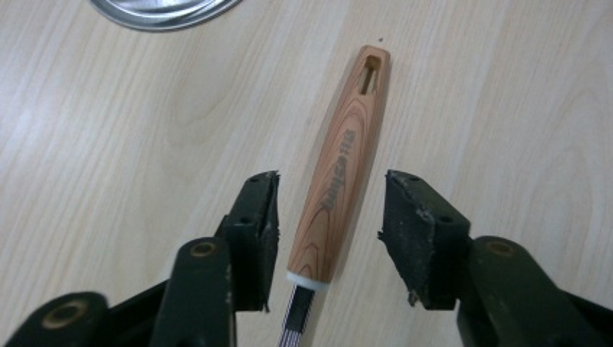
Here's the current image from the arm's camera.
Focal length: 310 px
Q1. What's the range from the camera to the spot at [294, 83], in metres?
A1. 0.176m.

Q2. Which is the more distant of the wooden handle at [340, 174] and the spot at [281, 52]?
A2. The spot at [281, 52].

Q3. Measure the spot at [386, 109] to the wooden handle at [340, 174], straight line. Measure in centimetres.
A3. 4.9cm.

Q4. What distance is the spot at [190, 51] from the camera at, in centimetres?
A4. 18.7cm.

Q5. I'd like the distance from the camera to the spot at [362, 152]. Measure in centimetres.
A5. 14.9cm.

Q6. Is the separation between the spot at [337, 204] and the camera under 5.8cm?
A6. No.

